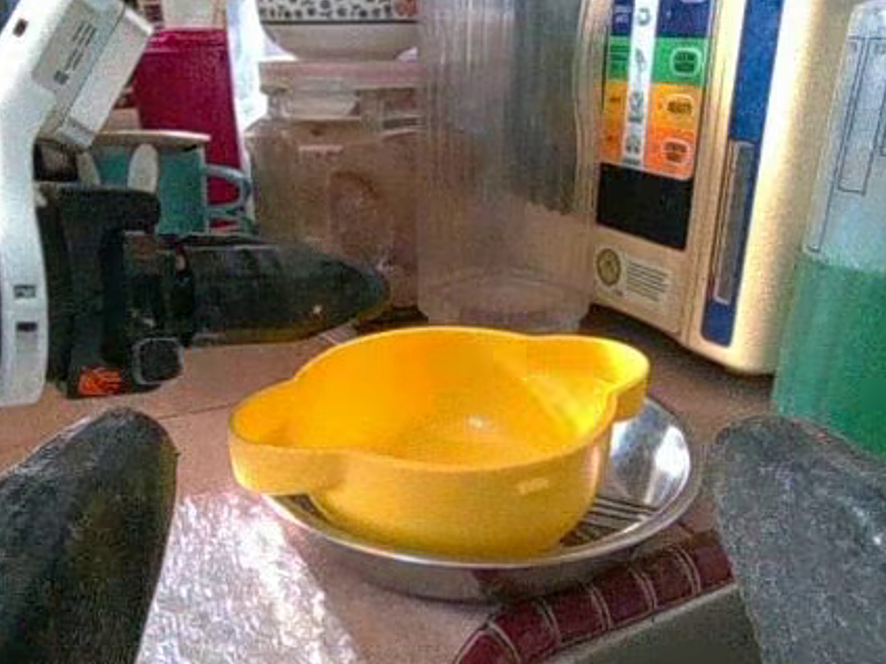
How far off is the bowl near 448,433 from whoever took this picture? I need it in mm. ~325 mm
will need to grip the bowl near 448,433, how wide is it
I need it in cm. ~11.8 cm
